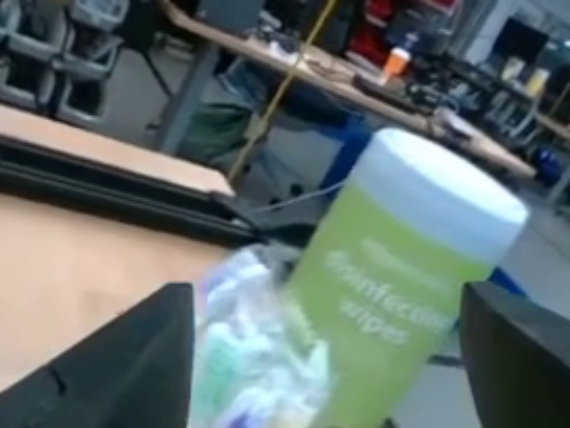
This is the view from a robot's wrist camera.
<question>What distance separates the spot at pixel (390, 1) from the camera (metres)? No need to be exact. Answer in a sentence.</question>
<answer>The distance between the lens and the spot at pixel (390, 1) is 4.46m.</answer>
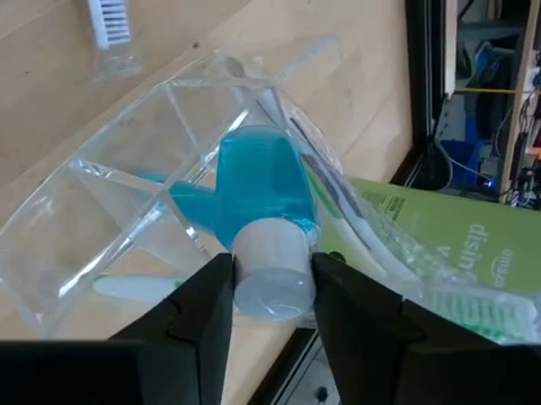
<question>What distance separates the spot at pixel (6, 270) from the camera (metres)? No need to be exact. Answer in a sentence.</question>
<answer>The distance between the lens and the spot at pixel (6, 270) is 0.15m.</answer>
